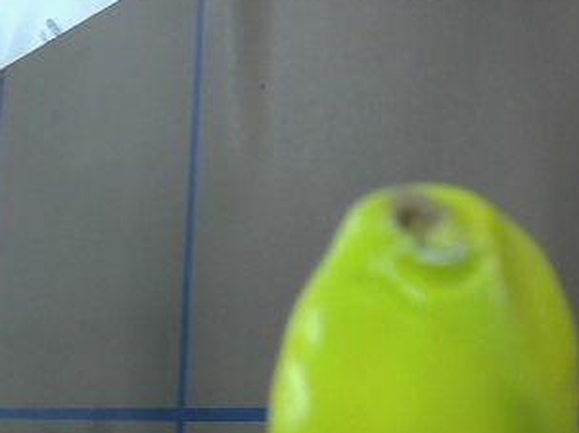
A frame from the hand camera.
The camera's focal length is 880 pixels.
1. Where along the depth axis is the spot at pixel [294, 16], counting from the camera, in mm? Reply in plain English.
From the lens, the spot at pixel [294, 16] is about 675 mm away.
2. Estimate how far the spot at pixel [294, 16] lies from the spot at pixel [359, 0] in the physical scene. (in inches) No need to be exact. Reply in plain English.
Taking depth into account, the spot at pixel [359, 0] and the spot at pixel [294, 16] are 3 in apart.
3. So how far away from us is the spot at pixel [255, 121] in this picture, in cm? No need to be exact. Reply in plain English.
The range from the camera to the spot at pixel [255, 121] is 69 cm.
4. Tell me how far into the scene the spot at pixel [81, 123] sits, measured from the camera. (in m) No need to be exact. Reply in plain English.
From the lens, the spot at pixel [81, 123] is about 0.91 m away.
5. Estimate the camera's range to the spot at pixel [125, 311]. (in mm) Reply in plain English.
The camera sees the spot at pixel [125, 311] at a depth of 784 mm.
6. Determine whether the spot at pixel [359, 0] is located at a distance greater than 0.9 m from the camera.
no
